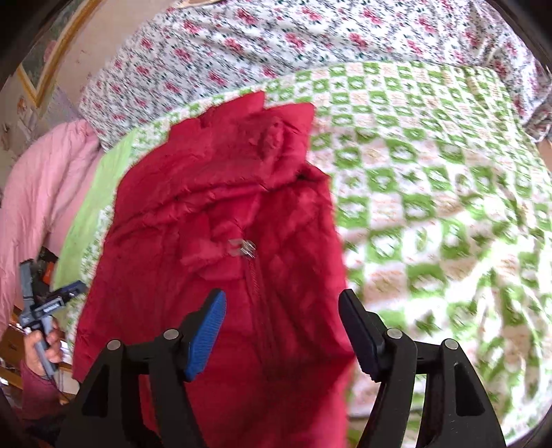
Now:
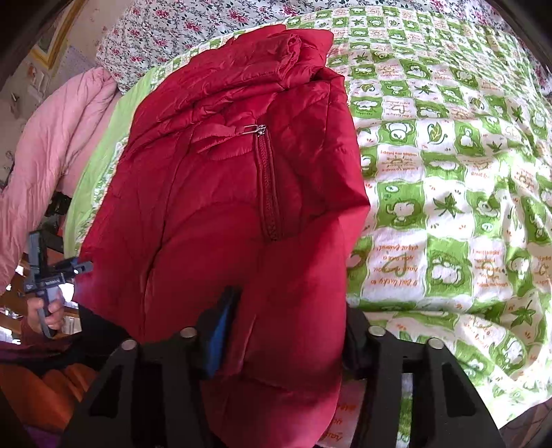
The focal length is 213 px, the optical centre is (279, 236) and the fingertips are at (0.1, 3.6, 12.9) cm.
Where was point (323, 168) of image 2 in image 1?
[314, 316]
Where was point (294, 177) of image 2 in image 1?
[286, 318]
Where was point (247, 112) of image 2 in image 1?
[233, 221]
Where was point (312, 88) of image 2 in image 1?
[299, 198]
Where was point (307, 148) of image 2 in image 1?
[298, 287]
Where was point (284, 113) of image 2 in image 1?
[271, 231]
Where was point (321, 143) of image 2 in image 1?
[311, 287]
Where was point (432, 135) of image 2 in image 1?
[419, 245]
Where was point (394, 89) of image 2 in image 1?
[380, 182]
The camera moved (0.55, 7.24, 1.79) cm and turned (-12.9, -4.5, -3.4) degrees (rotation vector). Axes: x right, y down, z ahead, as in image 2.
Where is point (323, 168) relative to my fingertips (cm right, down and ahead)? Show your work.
In image 1: (314, 316)
Lens distortion: too large to triangulate
Depth by eye ≈ 13.6 cm
Right of the camera ≈ 2.9 cm
Down from the camera ≈ -4.6 cm
Offset = (right, down, depth) - fingertips = (2.9, -4.6, 13.6) - (0.1, 3.6, 12.9) = (2.8, -8.2, 0.7) cm
Between the fingers? no
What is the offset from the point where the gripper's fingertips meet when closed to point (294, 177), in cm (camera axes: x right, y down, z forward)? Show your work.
In image 1: (286, 318)
Lens distortion: small
Corrected for the turn = (286, 318) rotated by (12.9, 4.5, 3.4) degrees = (299, 268)
Disparity in y = 268 - 177 = 91 px
Pixels from centre = 268 - 236 = 32 px
Depth = (focal length · move down - pixels from centre · move ahead) / disparity = (213 · 7.24 - 32 · 1.79) / 91 = (1542.12 - 57.28) / 91 = 1484.84 / 91 = 16.3 cm
Right of the camera = (x - centre x) · depth / focal length = (294 - 279) · 16.3 / 213 = 1.1 cm
Down from the camera = (y - centre y) · depth / focal length = (177 - 236) · 16.3 / 213 = -4.5 cm
Offset = (right, down, depth) - fingertips = (1.1, -4.5, 16.3) - (0.1, 3.6, 12.9) = (1.0, -8.1, 3.4) cm
Between the fingers? no
